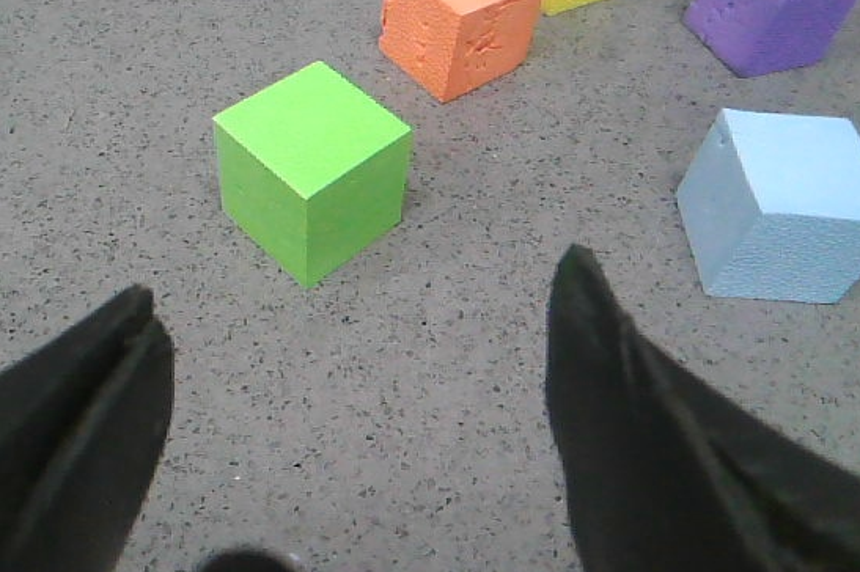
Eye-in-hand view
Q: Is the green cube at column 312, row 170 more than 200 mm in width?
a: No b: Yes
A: a: No
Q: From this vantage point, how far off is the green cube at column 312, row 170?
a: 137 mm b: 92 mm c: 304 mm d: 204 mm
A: c: 304 mm
